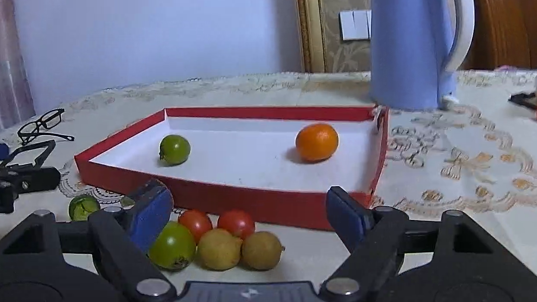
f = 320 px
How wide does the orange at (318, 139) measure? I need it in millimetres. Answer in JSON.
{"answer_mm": 44}
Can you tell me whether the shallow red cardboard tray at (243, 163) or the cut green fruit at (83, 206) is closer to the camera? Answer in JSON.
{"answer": "cut green fruit"}
